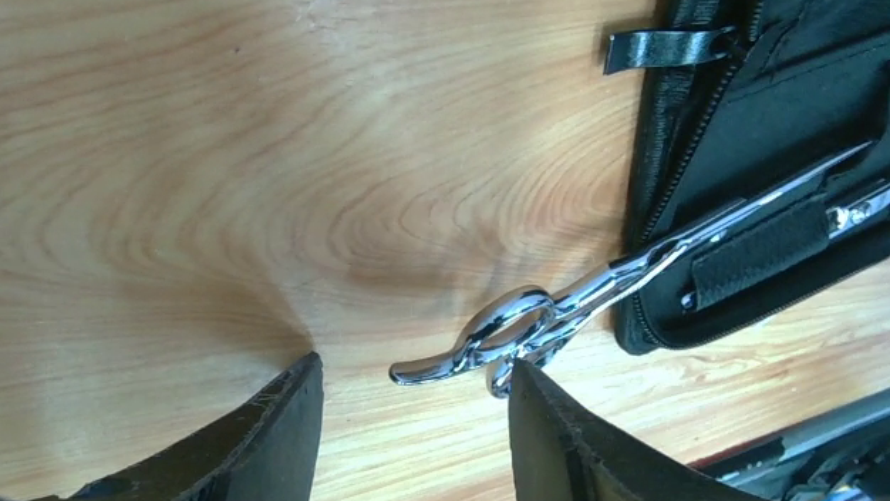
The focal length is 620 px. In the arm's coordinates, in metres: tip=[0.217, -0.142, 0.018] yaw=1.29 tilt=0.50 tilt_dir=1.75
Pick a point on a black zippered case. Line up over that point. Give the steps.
Black zippered case: at (825, 51)
Going straight down, the gripper lands at: (393, 339)
Offset right in the picture ≈ 0.115 m
Offset up in the picture ≈ 0.062 m
Picture right, in the arm's axes = (cos(yaw), sin(yaw)) = (cos(1.29), sin(1.29)) = (0.277, 0.961)
Picture up, in the arm's axes = (-sin(yaw), cos(yaw)) = (-0.961, 0.277)
Move = offset right · picture right + offset up · picture up = 0.115 · (0.277, 0.961) + 0.062 · (-0.961, 0.277) = (-0.028, 0.128) m
Target = tip + move = (0.217, -0.142) + (-0.028, 0.128) = (0.189, -0.014) m
Distance to move = √((-0.028)² + 0.128²) = 0.131 m
Already lined up (within 0.02 m)? 0.131 ≥ 0.02, so no
